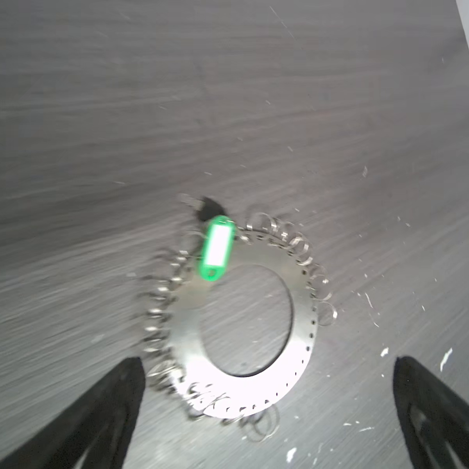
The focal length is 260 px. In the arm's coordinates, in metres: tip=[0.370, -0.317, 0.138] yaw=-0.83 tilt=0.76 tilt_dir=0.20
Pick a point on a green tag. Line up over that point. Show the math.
Green tag: pixel (221, 235)
Where the gripper would land: (191, 321)
Gap right in the image ≈ 0.016 m
Gap up in the image ≈ 0.062 m
Image right, in the arm's axes = (cos(yaw), sin(yaw)) = (cos(-0.83), sin(-0.83)) = (0.675, -0.738)
Image up, in the arm's axes = (-sin(yaw), cos(yaw)) = (0.738, 0.675)
Move = gap right × image right + gap up × image up = 0.016 × (0.675, -0.738) + 0.062 × (0.738, 0.675) = (0.057, 0.030) m
New position = tip + move = (0.370, -0.317) + (0.057, 0.030) = (0.427, -0.287) m
Length of the move = √(0.057² + 0.030²) = 0.064 m
Already lined up (within 0.02 m)? 0.064 ≥ 0.02, so no
